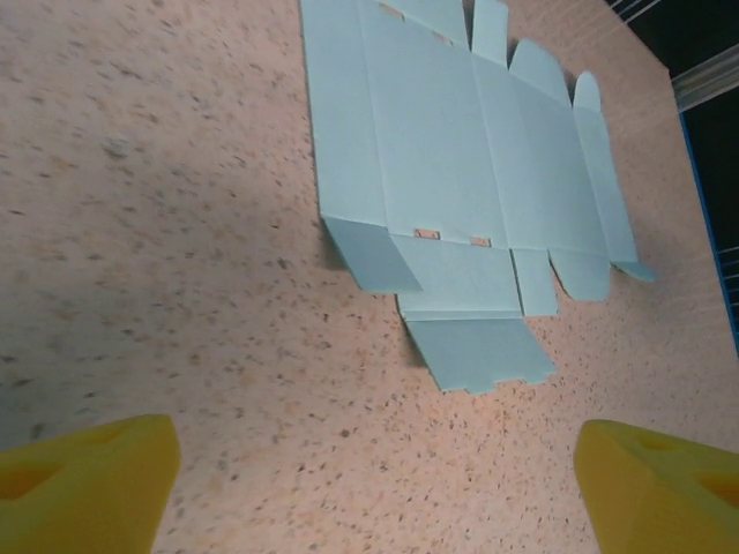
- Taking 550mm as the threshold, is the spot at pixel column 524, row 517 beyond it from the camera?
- No.
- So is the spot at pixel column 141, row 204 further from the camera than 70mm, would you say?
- Yes.
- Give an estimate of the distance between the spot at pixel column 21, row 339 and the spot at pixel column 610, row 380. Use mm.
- 344mm.
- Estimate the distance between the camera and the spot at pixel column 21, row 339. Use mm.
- 128mm.
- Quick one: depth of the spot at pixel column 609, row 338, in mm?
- 338mm.
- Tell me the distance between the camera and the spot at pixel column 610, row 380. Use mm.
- 325mm.
